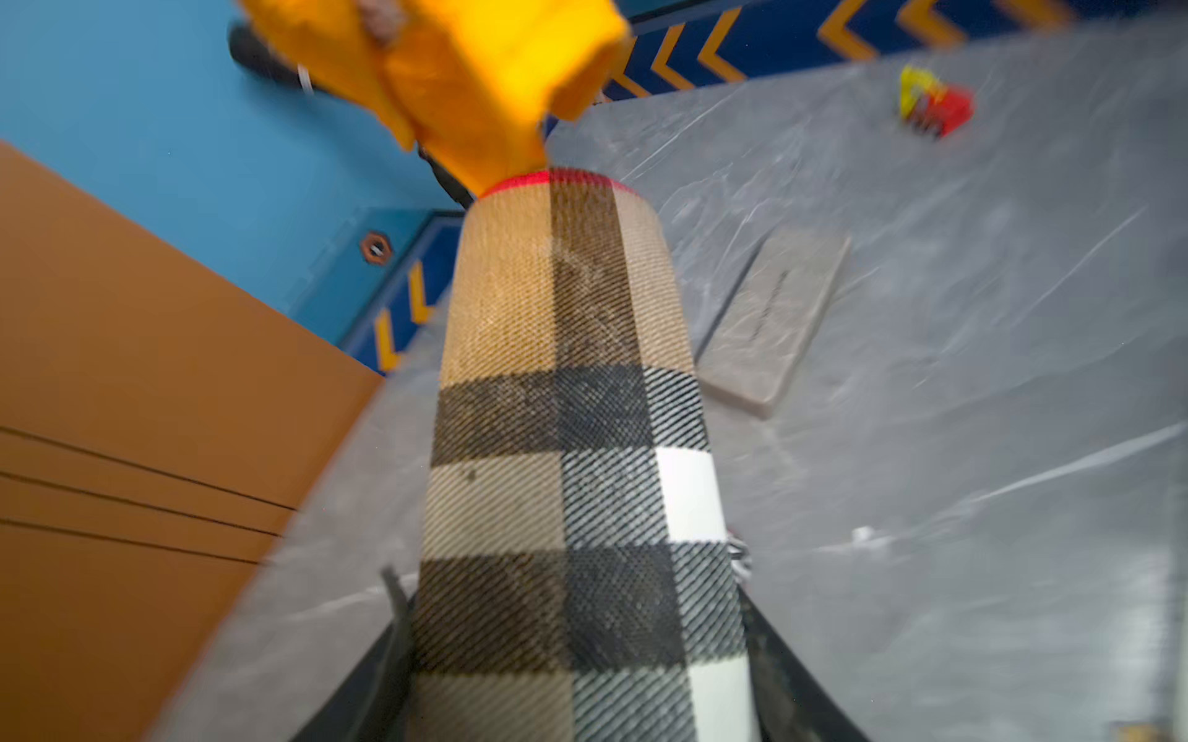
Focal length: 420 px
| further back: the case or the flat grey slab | the flat grey slab |
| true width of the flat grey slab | 79 mm |
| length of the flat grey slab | 184 mm |
